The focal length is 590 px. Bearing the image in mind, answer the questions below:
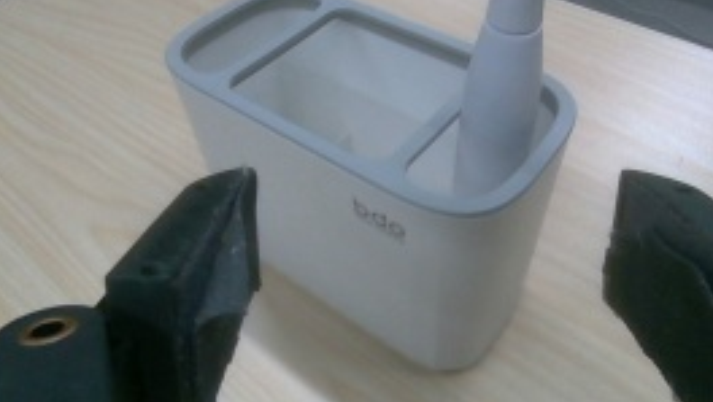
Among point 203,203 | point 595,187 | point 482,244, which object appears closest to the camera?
point 203,203

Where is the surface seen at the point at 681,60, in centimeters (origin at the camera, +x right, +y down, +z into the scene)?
(22.1, -9.5, 38.2)

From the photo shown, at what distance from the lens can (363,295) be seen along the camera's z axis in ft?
0.775

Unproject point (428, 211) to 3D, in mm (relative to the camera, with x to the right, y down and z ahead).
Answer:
(20, 3, 166)

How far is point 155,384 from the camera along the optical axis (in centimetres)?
7.0

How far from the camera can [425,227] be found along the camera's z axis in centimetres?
17.2

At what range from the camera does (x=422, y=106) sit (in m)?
0.250

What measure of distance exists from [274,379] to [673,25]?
165.7cm

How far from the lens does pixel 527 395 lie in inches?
9.61

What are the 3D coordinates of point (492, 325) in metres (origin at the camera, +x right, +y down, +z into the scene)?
(0.055, 0.050, 0.236)

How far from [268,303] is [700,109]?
284 mm

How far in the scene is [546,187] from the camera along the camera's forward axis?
0.192m

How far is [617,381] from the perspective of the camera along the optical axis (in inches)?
9.64

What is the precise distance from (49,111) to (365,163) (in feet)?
0.942

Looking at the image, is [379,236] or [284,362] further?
[284,362]

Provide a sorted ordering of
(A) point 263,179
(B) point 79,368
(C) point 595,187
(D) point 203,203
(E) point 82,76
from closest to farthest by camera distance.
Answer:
(B) point 79,368
(D) point 203,203
(A) point 263,179
(C) point 595,187
(E) point 82,76

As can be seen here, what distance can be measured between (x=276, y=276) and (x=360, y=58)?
0.112 m

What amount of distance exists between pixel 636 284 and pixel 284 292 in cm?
21.2

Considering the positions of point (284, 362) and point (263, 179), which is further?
point (284, 362)

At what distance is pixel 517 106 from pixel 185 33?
13.4cm

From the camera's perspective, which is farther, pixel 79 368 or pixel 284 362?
pixel 284 362

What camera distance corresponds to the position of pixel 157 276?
0.222 ft

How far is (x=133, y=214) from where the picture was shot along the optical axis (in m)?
0.319
